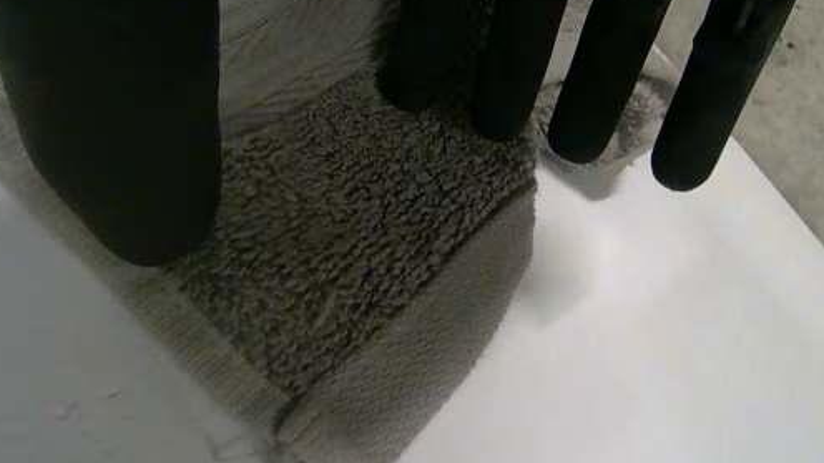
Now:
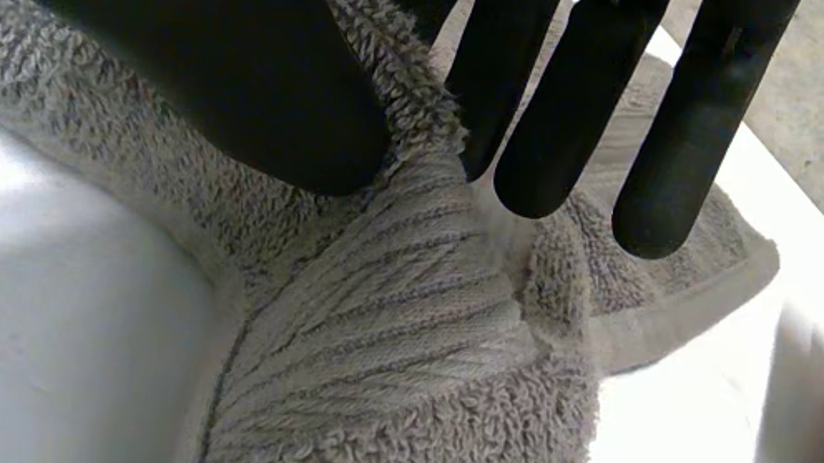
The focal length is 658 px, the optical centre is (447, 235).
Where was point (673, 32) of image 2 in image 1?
hidden
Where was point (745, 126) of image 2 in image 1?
[808, 231]
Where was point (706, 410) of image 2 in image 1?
out of view
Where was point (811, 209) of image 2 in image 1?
out of view
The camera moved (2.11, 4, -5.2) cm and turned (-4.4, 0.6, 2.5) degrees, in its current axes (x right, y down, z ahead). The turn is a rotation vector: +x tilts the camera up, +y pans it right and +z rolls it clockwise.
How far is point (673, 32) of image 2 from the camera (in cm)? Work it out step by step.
Same point in image 1: hidden, so can't triangulate
Depth by eye ≈ 60.1 cm
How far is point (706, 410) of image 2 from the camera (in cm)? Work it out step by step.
Same point in image 1: out of view, so can't triangulate
Depth by eye ≈ 23.3 cm
